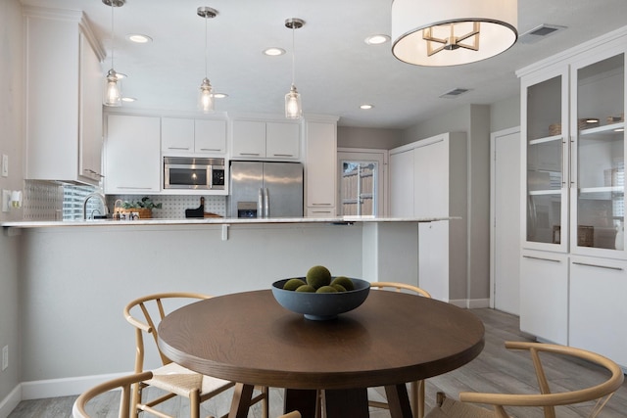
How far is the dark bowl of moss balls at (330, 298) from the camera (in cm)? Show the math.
Endpoints: (287, 309), (364, 280)
Real size ≈ 24.8 cm
Size in the image = sqrt((364 - 287)^2 + (309 - 280)^2) = 82 px
Focal length ≈ 440 px
Distance = focal length * real size / size in the image = 440 * 24.8 / 82 = 133.1 cm
